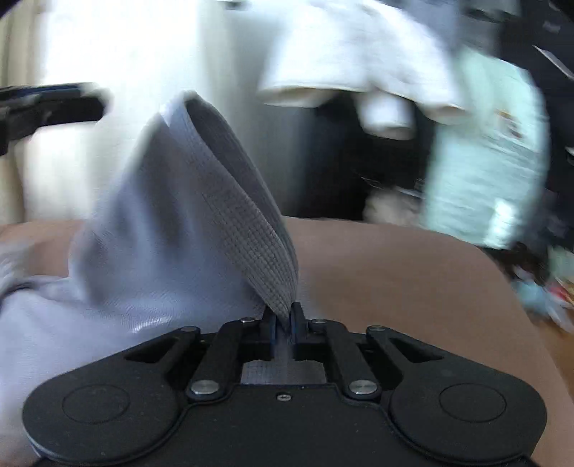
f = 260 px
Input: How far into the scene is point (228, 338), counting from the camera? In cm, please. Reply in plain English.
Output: Looking through the camera, point (228, 338) is about 8.4cm away.
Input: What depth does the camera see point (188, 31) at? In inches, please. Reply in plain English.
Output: Point (188, 31) appears at a camera distance of 18.1in.
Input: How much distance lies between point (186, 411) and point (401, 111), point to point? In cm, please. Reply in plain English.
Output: As the crow flies, point (186, 411) to point (401, 111) is 62.8cm.
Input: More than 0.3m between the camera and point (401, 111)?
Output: yep
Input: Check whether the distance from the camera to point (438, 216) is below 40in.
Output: yep
